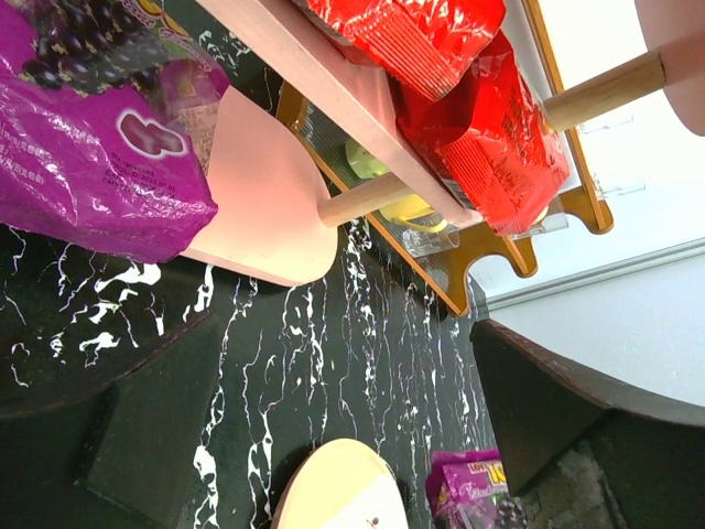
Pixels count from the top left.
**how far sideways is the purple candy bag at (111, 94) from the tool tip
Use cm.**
left 11.1 centimeters

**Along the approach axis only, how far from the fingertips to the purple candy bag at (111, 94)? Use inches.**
4.2 inches

